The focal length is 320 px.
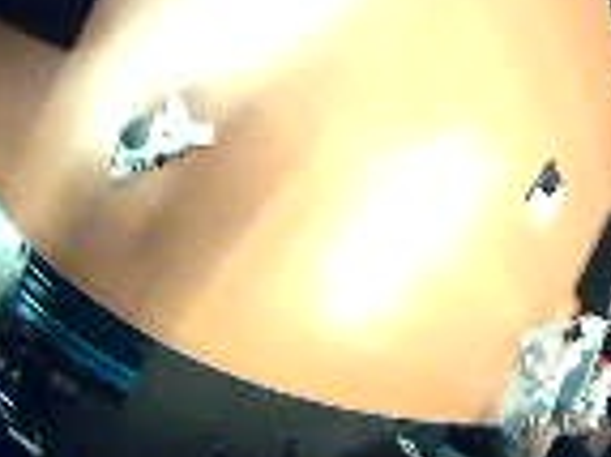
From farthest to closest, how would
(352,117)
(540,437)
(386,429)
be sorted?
(386,429) → (540,437) → (352,117)

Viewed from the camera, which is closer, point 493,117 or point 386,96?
point 386,96

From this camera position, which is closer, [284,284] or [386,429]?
[284,284]

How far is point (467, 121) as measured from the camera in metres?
0.54

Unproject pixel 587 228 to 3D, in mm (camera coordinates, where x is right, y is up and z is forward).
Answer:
(940, -22, 796)

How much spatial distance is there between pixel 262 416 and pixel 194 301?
1278 mm

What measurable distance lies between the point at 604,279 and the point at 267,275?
1103mm

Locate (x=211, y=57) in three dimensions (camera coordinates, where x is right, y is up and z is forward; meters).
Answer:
(-0.138, 0.207, 0.402)

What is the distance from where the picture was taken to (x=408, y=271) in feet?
1.93

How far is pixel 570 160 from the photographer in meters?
0.67

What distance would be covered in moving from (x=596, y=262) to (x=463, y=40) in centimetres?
98.5

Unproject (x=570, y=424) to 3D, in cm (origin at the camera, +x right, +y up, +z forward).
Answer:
(84.2, -77.9, 78.0)

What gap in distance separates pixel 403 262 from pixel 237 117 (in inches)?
14.68

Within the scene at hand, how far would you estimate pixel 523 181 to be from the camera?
62.9 cm

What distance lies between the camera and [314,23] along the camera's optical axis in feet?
1.37

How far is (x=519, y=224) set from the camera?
663mm

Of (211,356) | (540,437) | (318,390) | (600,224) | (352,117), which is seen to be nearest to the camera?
(352,117)

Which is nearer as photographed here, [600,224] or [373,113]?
[373,113]

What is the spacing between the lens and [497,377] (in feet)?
2.68

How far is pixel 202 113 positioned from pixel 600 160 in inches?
44.90

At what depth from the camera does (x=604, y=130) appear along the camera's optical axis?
69.4 centimetres

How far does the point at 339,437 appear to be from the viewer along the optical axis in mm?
1687

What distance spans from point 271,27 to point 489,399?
1094 millimetres
